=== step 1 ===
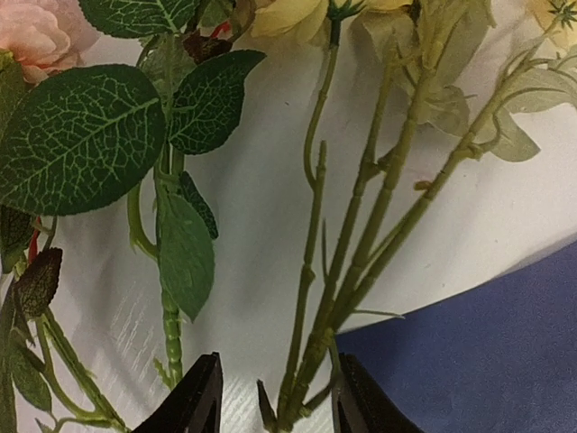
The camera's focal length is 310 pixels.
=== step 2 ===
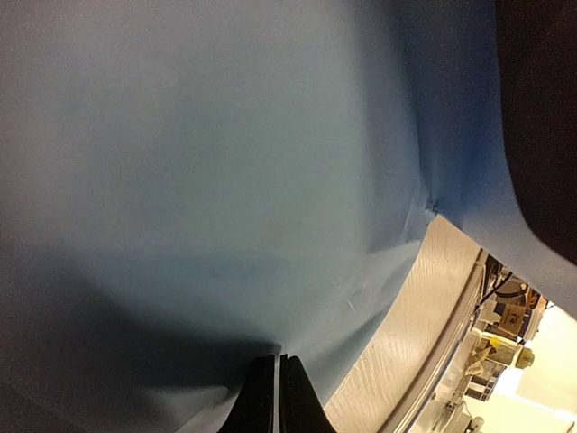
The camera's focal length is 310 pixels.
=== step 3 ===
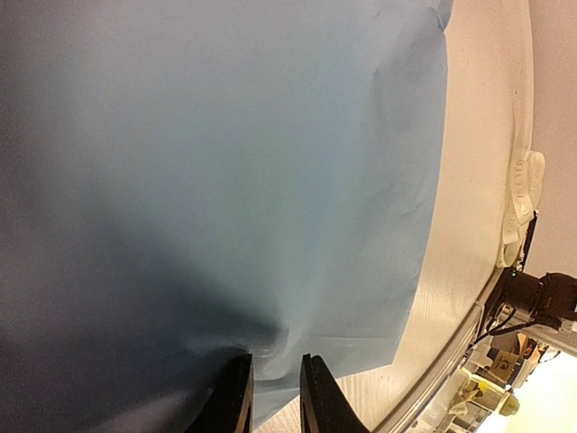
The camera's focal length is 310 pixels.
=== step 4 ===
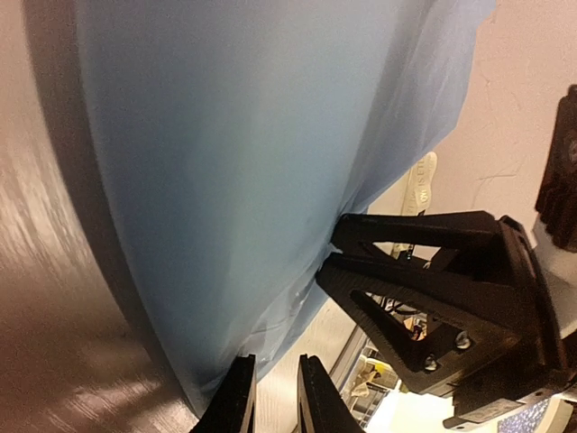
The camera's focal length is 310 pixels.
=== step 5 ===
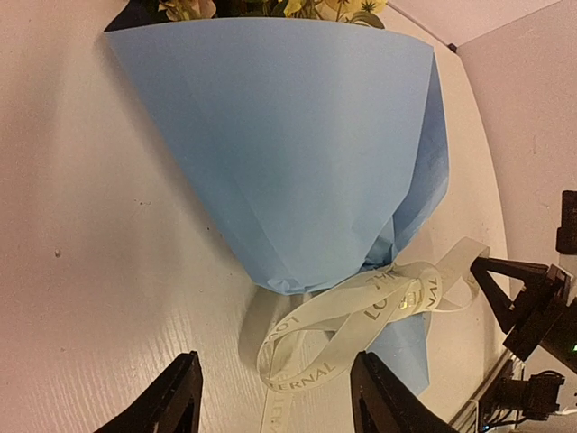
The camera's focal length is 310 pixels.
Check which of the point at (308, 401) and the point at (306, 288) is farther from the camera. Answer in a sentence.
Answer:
The point at (308, 401) is farther.
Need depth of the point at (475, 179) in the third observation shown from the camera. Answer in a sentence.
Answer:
The camera is 0.217 m from the point at (475, 179) in the third observation shown.
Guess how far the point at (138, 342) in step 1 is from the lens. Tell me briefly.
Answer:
Close to 0.105 m.
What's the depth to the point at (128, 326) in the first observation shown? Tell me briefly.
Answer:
0.104 m or so.
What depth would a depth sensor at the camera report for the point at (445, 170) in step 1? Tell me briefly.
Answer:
0.115 m.
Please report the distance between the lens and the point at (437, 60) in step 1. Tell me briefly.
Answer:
Somewhere near 0.096 m.
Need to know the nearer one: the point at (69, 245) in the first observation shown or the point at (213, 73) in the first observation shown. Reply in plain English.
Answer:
The point at (213, 73) in the first observation shown, it seems.
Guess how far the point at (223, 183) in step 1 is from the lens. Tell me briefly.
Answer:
0.108 m.
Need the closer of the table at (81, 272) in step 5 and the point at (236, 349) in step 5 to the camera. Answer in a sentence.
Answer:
That would be the table at (81, 272) in step 5.
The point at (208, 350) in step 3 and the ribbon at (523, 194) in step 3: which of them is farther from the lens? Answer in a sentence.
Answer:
I'd go with the ribbon at (523, 194) in step 3.
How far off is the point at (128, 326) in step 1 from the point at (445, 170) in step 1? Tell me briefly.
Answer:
Best guess: 0.142 m.
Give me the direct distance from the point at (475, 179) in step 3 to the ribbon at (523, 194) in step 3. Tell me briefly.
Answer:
Straight line: 0.153 m.
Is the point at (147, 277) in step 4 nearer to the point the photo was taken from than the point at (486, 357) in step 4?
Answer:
yes
